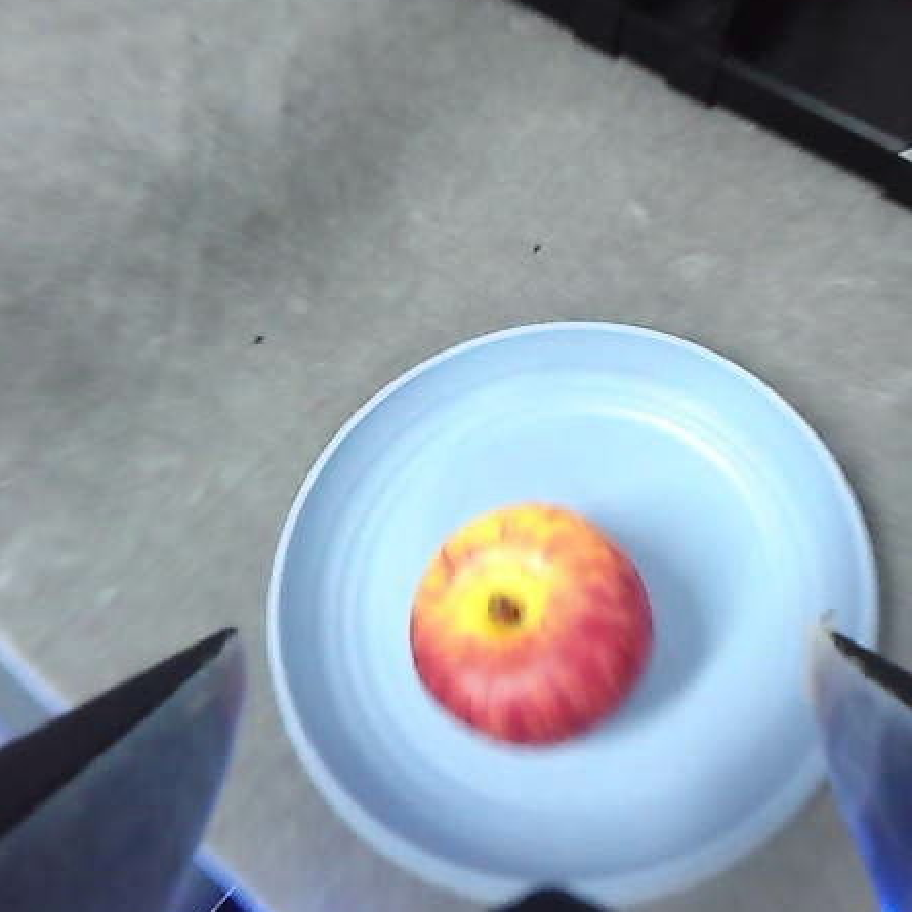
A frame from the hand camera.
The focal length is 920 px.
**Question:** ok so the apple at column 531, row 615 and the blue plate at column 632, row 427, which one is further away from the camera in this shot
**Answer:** The blue plate

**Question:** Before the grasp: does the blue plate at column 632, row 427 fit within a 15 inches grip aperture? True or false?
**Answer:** True

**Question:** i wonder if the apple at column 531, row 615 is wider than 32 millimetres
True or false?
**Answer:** True

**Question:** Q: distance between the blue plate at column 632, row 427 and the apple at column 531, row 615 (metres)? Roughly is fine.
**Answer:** Around 0.11 metres

